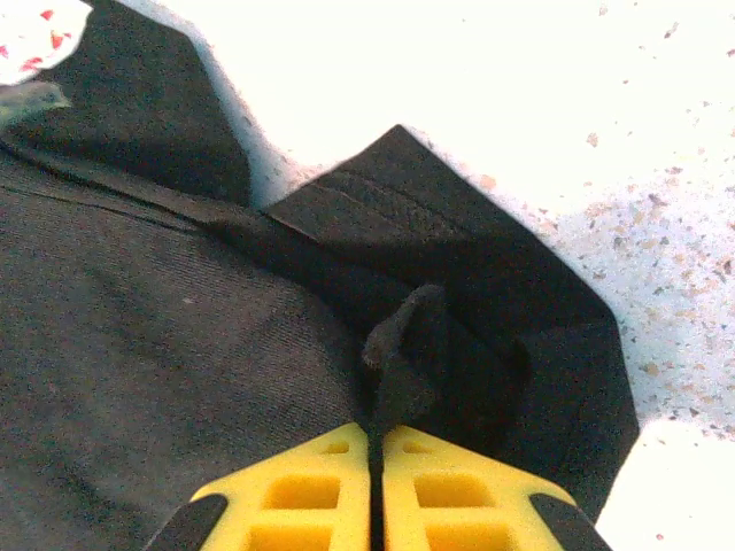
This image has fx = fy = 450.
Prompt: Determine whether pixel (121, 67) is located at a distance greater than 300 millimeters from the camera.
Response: nope

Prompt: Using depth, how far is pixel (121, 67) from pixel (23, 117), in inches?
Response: The segment joining pixel (121, 67) and pixel (23, 117) has a length of 1.3 inches.

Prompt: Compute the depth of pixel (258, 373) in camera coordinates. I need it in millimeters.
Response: Looking through the camera, pixel (258, 373) is about 110 millimeters away.

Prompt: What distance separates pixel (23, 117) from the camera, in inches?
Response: The z-distance from the camera to pixel (23, 117) is 5.2 inches.

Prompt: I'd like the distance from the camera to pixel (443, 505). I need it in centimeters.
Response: The distance between the lens and pixel (443, 505) is 7.2 centimeters.

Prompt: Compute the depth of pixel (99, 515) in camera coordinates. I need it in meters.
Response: The range from the camera to pixel (99, 515) is 0.129 meters.

